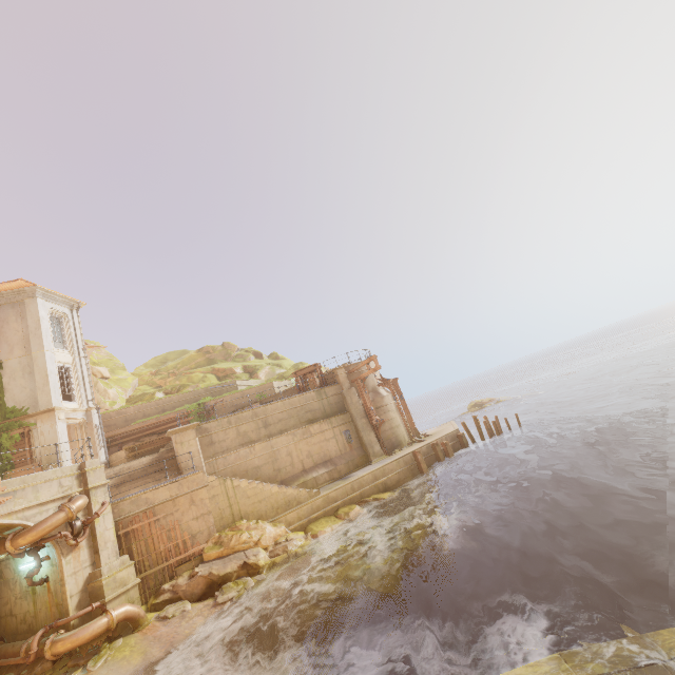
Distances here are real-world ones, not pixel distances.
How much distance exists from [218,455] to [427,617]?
13.8 meters

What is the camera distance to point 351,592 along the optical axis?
430 inches

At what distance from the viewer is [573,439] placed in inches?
802

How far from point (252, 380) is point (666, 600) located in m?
30.0

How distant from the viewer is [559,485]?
1452 cm

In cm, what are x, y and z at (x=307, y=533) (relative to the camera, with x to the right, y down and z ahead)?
(-148, 966, 1667)

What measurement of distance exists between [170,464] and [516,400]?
42.3m

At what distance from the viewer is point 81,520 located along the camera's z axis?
12820 millimetres

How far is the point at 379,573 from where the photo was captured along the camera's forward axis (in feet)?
37.1

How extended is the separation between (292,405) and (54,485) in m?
12.5

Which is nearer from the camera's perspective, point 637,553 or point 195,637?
point 637,553

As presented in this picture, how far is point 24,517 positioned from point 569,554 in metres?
17.4

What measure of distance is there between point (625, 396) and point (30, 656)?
36478 millimetres

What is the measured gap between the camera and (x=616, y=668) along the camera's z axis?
4984 millimetres

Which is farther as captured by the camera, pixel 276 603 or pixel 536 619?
pixel 276 603

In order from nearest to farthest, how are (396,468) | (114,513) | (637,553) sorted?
1. (637,553)
2. (114,513)
3. (396,468)

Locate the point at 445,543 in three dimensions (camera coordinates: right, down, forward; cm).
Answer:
(393, 749, 1226)

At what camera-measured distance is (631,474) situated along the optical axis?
1315cm

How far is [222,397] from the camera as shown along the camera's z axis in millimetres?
27578

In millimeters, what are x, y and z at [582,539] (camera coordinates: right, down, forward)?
(7260, 5980, 9992)

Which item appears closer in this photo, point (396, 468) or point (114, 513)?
point (114, 513)

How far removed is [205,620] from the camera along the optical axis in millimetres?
12039

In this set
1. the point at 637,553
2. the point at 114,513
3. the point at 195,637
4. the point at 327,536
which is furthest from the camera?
the point at 327,536
